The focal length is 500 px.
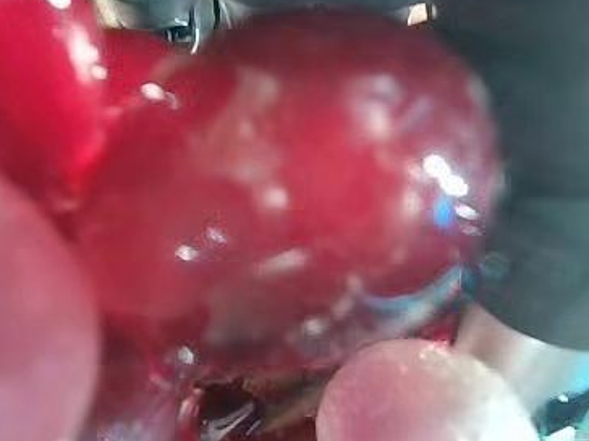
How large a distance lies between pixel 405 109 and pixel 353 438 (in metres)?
0.045

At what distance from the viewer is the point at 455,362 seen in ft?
0.229

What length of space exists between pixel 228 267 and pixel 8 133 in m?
0.029

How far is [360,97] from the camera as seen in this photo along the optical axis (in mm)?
65

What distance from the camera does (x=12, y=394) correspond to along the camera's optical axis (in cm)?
5.6

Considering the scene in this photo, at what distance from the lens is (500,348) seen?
0.224 ft

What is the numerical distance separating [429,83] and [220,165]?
0.091 ft

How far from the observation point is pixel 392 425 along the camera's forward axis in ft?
0.222

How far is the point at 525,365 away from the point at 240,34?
0.059 m

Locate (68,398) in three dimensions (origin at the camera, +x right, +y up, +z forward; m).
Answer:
(-0.027, -0.022, 0.061)

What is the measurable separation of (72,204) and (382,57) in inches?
1.66

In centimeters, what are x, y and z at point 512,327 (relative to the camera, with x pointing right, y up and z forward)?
(3.0, -1.5, 6.9)

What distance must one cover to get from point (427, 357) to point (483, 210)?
22mm

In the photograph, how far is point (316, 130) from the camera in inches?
2.60

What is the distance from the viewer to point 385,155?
0.214 feet

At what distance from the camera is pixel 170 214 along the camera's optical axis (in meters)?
0.066

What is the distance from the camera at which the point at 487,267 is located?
0.067 metres

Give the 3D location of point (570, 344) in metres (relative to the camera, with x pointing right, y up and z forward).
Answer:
(0.037, -0.017, 0.066)
